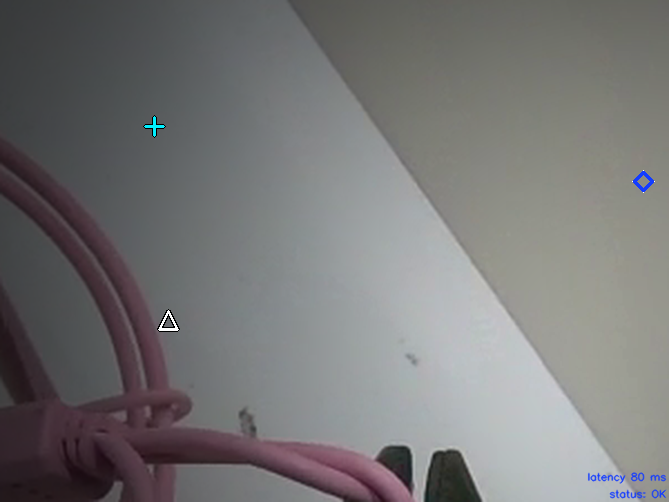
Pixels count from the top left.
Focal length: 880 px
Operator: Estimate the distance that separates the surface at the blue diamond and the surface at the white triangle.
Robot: I get 36.5 centimetres.
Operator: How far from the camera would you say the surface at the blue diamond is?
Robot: Looks like 65.3 centimetres.
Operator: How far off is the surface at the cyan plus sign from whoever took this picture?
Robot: Somewhere near 61.0 centimetres.
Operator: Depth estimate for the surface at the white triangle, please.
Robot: Maybe 53.4 centimetres.
